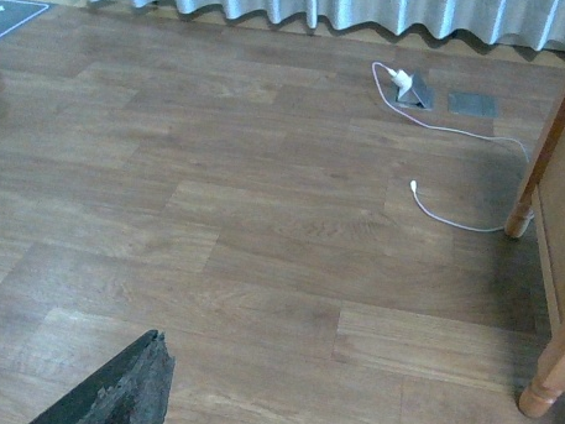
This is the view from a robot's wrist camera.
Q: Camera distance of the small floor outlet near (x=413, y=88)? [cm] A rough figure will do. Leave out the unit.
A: 133
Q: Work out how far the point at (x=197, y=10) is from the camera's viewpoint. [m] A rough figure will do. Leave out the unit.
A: 1.73
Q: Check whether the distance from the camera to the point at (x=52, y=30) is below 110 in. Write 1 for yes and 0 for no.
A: 1
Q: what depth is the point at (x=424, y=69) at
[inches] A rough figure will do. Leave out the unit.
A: 57
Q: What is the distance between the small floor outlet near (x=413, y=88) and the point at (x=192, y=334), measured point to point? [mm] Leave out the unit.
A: 915
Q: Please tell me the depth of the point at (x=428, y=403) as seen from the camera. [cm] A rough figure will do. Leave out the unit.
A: 65
